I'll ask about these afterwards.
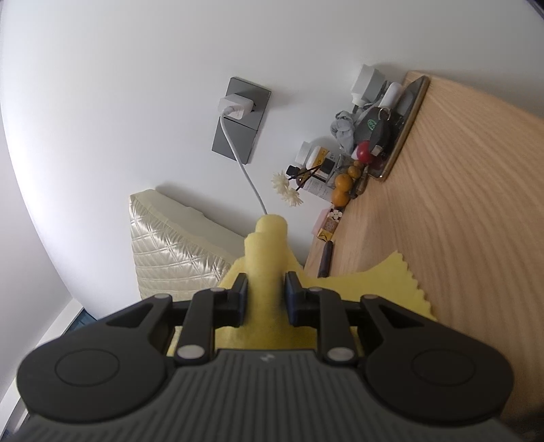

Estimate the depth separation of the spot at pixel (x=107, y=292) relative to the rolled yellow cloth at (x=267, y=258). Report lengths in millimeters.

1235 millimeters

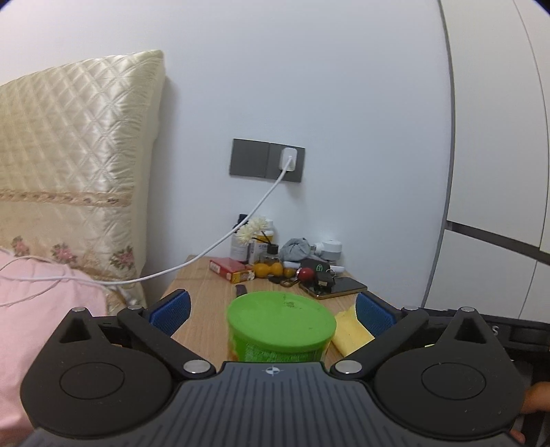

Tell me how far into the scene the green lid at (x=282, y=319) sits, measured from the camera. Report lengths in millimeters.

221 millimeters

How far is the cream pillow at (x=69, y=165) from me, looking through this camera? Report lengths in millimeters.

391 millimeters

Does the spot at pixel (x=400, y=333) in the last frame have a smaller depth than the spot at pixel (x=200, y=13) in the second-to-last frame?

Yes

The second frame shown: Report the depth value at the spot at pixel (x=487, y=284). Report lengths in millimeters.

467 millimeters

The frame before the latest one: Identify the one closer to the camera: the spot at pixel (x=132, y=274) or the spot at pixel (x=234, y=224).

The spot at pixel (x=234, y=224)

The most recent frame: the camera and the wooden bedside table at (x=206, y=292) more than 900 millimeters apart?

No

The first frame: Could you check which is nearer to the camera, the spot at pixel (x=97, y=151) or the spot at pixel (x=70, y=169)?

The spot at pixel (x=97, y=151)

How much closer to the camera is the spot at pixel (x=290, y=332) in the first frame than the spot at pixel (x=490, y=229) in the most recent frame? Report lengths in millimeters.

376 millimeters

